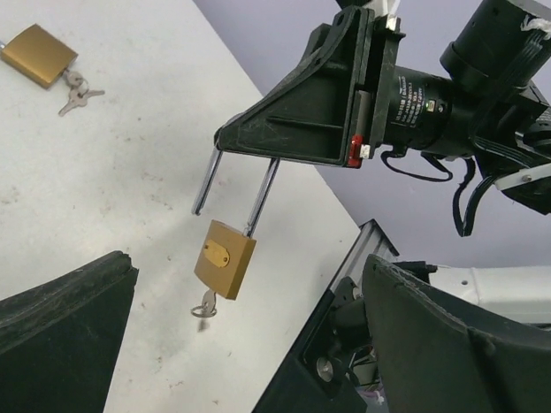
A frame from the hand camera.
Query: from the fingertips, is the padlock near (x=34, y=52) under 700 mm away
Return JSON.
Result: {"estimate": true}
